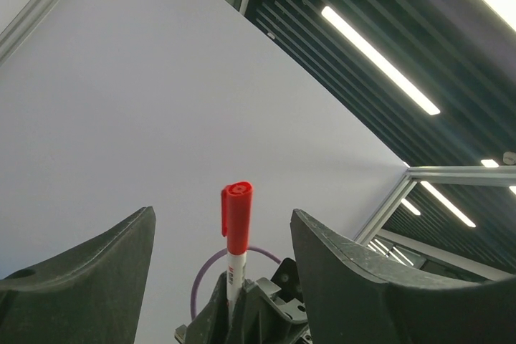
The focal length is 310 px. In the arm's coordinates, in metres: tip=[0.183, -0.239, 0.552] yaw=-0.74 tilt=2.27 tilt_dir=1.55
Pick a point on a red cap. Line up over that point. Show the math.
Red cap: at (236, 193)
Where the gripper would land: (224, 214)
Gap right in the picture ≈ -0.001 m
Gap up in the picture ≈ -0.011 m (as if seen from straight overhead; perspective puts the point's pixel above the landing spot)
Picture right, in the arm's axes = (cos(yaw), sin(yaw)) = (cos(-0.74), sin(-0.74)) = (0.738, -0.674)
Picture up, in the arm's axes = (-sin(yaw), cos(yaw)) = (0.674, 0.738)
Move = gap right · picture right + gap up · picture up = -0.001 · (0.738, -0.674) + (-0.011) · (0.674, 0.738) = (-0.008, -0.007) m
Goal = tip + move = (0.183, -0.239) + (-0.008, -0.007) = (0.175, -0.246) m
Length of the move = √((-0.008)² + (-0.007)²) = 0.011 m
Lined up before moving (within 0.02 m)? 0.011 < 0.02, so yes
